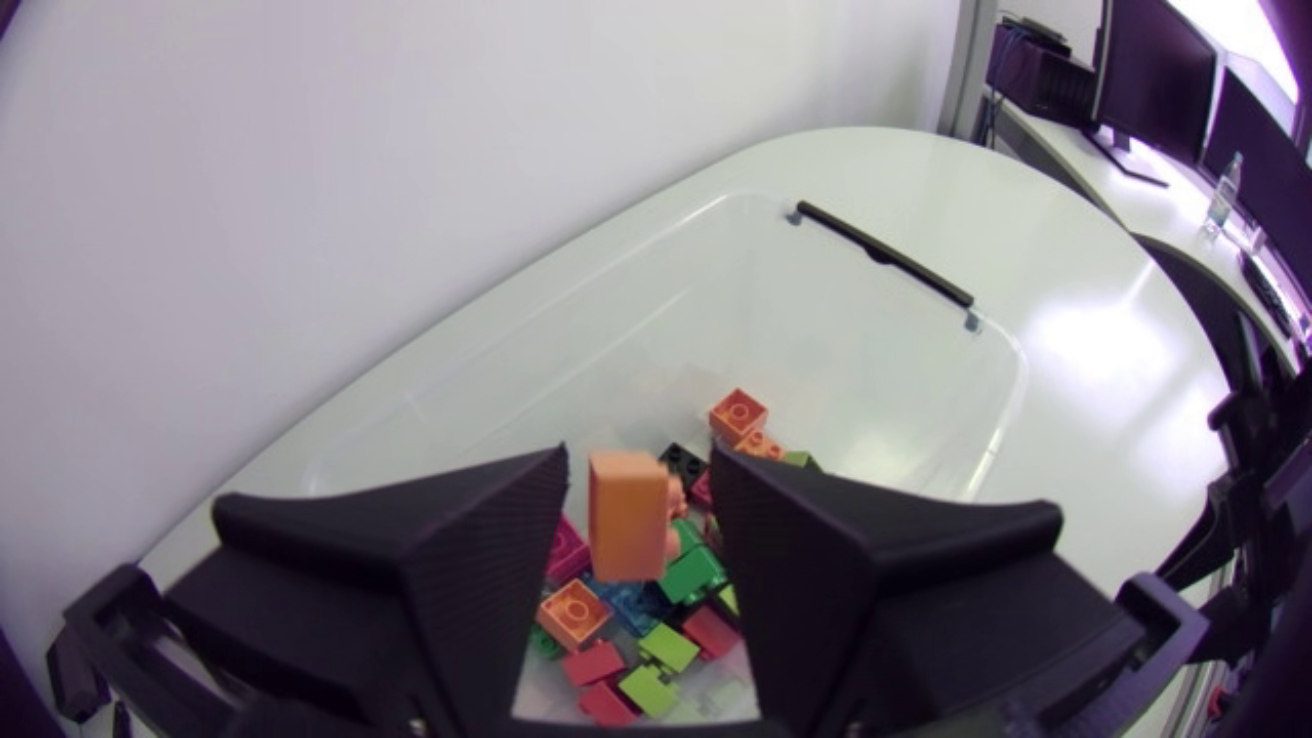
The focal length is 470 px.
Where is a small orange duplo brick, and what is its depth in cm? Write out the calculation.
Position in the image: (741, 413)
Edges: (719, 436), (755, 399)
Apparent size = √((755 − 719)² + (436 − 399)²) = 52 px
Physical size ≈ 3.9 cm
Distance = focal length × physical size ÷ apparent size = 470 × 3.9 ÷ 52 = 35.2 cm
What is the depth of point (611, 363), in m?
0.244
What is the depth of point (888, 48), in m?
0.787
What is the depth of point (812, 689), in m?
0.048
